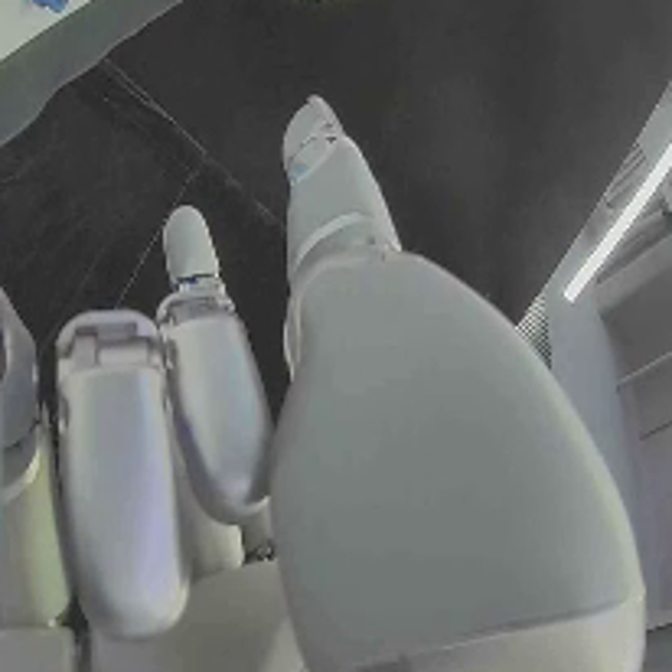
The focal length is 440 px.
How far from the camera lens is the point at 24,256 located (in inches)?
27.53

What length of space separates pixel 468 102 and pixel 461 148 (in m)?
0.10

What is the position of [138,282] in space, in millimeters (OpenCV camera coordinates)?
(-401, -84, 840)

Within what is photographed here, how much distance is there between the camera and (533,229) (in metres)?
1.10

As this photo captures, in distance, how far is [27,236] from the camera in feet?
2.33

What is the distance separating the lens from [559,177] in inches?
39.44

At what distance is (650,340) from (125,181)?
2870 mm

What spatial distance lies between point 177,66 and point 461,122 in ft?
2.18

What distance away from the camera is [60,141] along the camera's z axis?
811mm

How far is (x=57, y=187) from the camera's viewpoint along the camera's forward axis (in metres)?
0.78

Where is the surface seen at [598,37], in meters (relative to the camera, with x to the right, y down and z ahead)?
(0.577, -0.505, 0.772)

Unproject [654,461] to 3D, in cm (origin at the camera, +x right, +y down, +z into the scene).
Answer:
(183.0, 60.6, 215.1)

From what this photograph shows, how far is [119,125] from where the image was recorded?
0.93 meters

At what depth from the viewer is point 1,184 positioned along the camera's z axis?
68.4cm

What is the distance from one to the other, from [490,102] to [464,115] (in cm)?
6.5

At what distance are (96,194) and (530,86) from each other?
969 millimetres

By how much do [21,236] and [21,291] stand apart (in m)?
0.10

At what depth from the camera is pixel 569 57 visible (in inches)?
31.91
